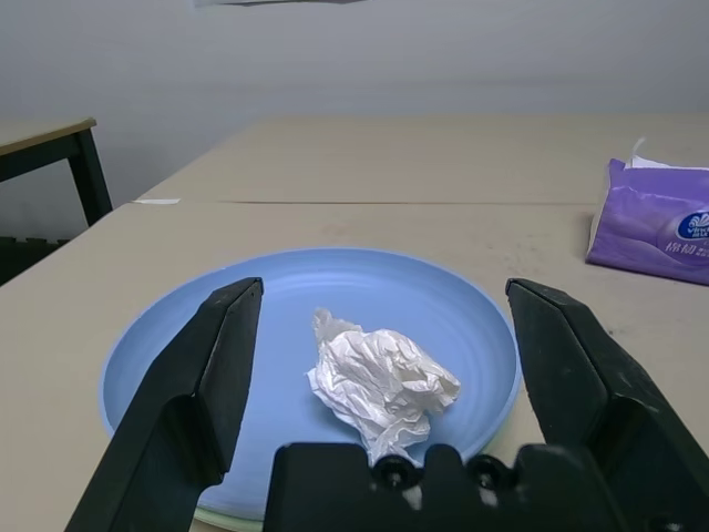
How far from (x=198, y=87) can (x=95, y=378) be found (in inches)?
47.59

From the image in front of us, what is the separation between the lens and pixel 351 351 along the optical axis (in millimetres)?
162

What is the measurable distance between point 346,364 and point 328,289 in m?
0.131

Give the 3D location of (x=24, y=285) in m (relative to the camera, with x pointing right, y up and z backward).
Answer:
(-0.249, -0.015, -0.325)

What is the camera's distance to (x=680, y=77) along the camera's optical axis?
1.055 m

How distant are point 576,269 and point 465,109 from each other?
929mm

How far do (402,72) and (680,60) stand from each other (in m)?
0.665

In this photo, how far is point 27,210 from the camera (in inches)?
64.04

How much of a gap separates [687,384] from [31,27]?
164.6 centimetres

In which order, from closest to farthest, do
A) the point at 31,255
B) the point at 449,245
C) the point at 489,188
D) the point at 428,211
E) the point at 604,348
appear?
the point at 604,348 → the point at 449,245 → the point at 428,211 → the point at 489,188 → the point at 31,255

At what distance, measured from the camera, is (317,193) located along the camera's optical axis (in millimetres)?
509

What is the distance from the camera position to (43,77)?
50.96 inches

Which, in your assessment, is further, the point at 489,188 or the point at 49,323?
the point at 489,188

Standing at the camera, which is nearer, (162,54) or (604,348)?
(604,348)

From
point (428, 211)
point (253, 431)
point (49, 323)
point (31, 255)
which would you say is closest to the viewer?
point (253, 431)

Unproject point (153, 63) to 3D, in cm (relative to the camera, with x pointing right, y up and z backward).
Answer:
(-57.2, 57.7, -123.3)

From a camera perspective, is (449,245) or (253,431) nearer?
(253,431)

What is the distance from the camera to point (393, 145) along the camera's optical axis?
732mm

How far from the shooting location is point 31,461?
0.605 feet

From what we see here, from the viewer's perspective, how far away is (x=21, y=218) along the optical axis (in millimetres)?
1650

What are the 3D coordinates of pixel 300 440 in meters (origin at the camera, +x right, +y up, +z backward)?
(-0.023, -0.074, -0.183)

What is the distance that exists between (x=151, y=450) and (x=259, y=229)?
0.354 meters

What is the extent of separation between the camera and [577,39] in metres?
1.038
